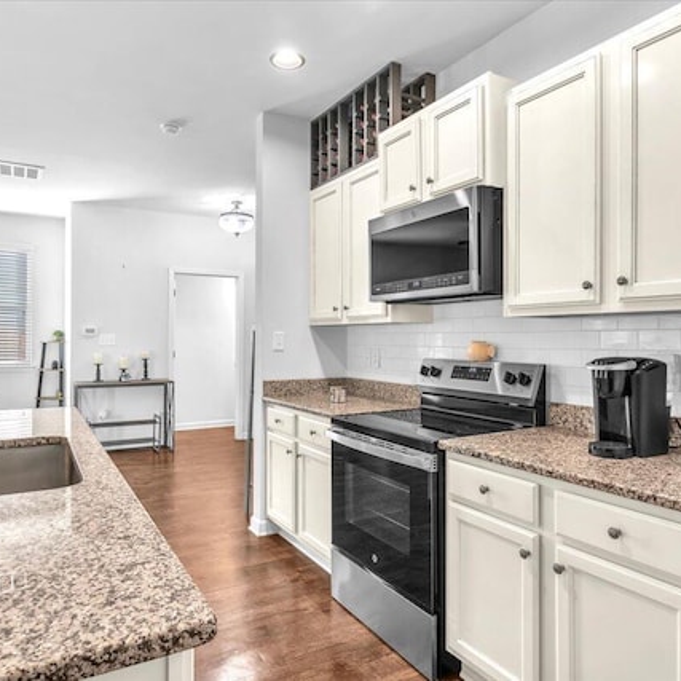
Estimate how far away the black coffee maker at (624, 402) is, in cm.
171.0
